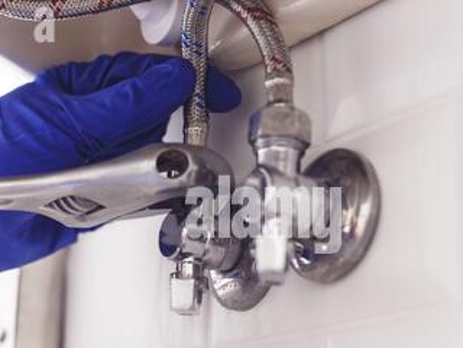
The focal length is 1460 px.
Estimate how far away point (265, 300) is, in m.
0.64
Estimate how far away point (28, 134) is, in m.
0.66
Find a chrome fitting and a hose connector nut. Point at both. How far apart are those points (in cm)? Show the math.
Chrome fitting: at (188, 287), depth ~ 61.9 cm
Hose connector nut: at (279, 123), depth ~ 56.9 cm
Gap across the image ~ 7.6 cm
Depth gap = 61.9 - 56.9 = 5.0 cm
Distance = sqrt(gap across the image**2 + depth gap**2) = sqrt(7.6**2 + 5.0**2) = 9.1 cm
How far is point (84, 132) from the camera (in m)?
0.65
